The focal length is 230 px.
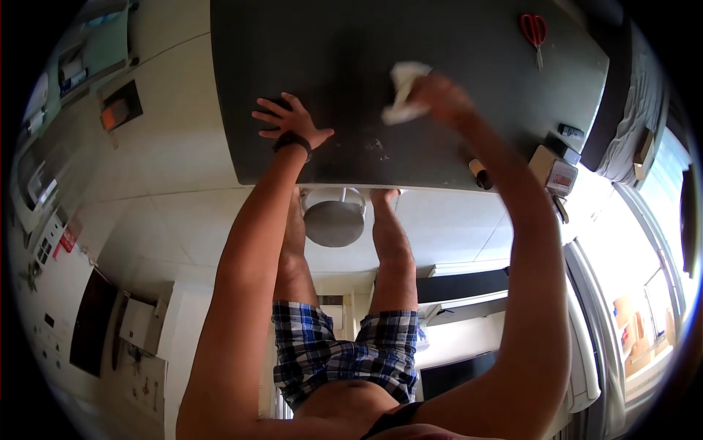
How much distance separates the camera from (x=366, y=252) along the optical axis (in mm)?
1585

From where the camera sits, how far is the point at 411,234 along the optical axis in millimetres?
1538

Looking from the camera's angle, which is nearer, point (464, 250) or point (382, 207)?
point (382, 207)

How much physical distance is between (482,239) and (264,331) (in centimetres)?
167.0

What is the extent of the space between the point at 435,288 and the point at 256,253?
1629 mm

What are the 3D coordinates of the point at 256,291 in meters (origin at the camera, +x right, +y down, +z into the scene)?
(-0.122, 0.089, 0.259)

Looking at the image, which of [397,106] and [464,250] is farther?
[464,250]

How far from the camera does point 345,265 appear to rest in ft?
5.536

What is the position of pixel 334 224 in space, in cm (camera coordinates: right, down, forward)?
(-7.8, 1.3, 97.1)

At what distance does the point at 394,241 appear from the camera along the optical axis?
2.460 feet

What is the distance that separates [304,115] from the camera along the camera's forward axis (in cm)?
43.1

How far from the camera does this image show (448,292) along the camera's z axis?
160.5 cm

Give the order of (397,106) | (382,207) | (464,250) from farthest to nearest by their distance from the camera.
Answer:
(464,250)
(382,207)
(397,106)

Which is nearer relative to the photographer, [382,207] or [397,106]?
[397,106]

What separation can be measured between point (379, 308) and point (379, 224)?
1.167 feet

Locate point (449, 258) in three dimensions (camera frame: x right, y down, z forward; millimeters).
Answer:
(725, 275, 1571)

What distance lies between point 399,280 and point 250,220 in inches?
18.56

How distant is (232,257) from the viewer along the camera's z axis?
260 millimetres

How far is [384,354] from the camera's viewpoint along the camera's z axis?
0.553 meters

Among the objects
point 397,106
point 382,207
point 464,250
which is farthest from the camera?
point 464,250

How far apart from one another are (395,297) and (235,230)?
18.78 inches

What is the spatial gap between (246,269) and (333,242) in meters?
0.808

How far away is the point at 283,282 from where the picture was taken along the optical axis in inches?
22.78
